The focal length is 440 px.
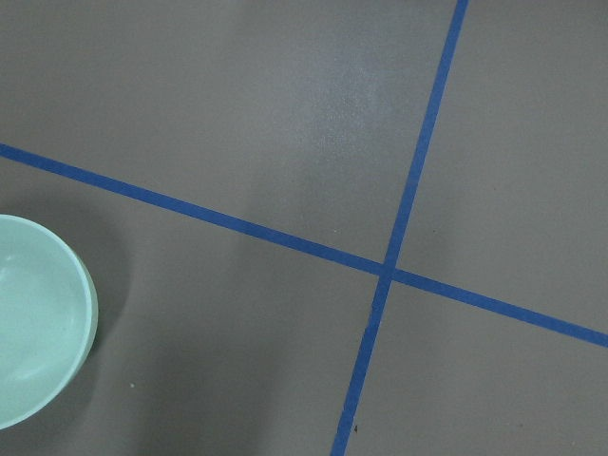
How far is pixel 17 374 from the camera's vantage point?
308 mm

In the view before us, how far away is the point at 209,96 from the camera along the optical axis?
0.366m

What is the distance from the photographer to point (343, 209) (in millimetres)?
355

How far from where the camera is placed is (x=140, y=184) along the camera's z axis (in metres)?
0.349

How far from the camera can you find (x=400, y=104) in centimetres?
37.4

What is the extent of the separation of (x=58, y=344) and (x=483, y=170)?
1.171 ft

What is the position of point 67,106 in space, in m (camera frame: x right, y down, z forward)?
(-0.193, -0.098, 0.358)

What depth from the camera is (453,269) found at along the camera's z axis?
1.152ft

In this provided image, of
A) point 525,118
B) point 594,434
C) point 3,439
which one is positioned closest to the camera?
point 3,439

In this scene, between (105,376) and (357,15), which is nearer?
(105,376)

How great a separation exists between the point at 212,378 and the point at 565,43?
16.42 inches

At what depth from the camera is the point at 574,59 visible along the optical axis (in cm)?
39.0

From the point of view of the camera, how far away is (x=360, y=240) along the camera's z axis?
13.83 inches

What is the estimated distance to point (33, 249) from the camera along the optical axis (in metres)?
0.308

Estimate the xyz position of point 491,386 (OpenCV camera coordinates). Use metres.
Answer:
(0.144, 0.123, 0.336)

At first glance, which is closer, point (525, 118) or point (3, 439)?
point (3, 439)

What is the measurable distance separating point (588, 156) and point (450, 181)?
124 millimetres

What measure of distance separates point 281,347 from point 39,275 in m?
0.187

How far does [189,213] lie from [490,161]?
0.253m

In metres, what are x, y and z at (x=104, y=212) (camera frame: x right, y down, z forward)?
(-0.157, -0.011, 0.344)

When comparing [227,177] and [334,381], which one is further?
[227,177]

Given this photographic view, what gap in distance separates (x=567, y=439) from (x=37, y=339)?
403mm

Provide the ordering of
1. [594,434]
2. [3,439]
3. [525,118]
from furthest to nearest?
[525,118] > [594,434] > [3,439]
